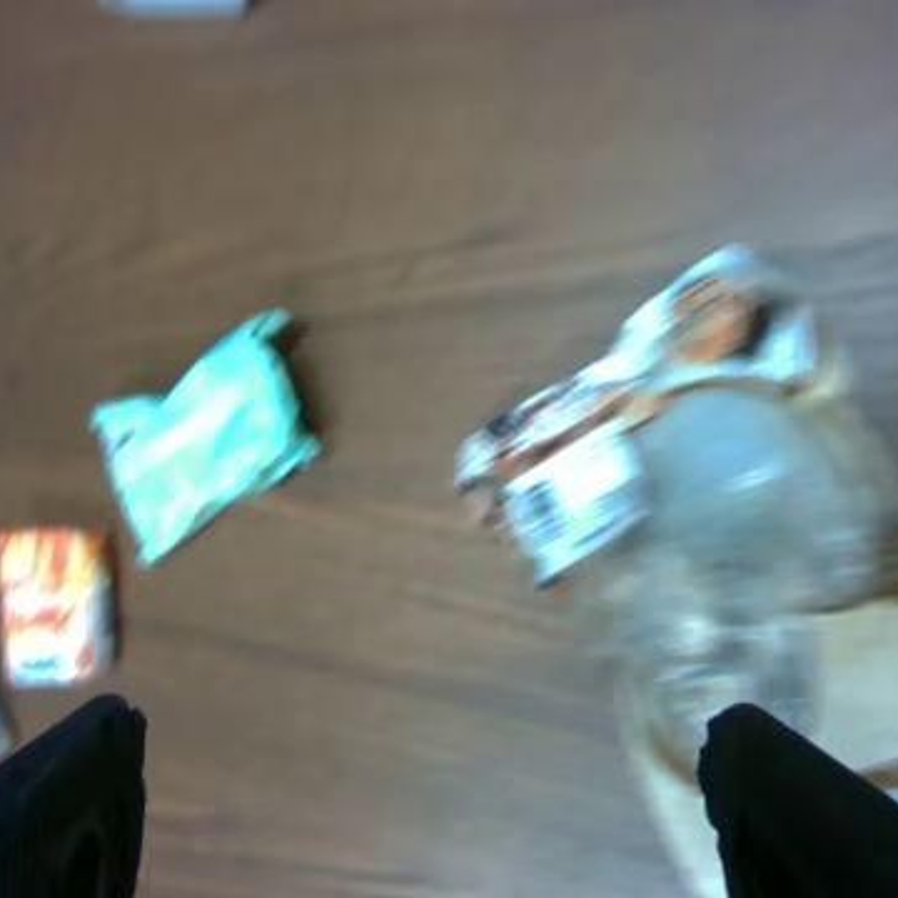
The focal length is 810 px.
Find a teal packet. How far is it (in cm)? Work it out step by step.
Location: (208, 445)
Endpoints: (180, 379), (246, 494)
Span in pixels = sqrt((246 - 180)**2 + (494 - 379)**2) = 133 px
True span ~ 5.9 cm
Distance = focal length * true span / span in pixels = 810 * 5.9 / 133 = 35.9 cm
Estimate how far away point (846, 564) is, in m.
0.278
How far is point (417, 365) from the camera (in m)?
0.353
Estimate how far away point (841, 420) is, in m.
0.293
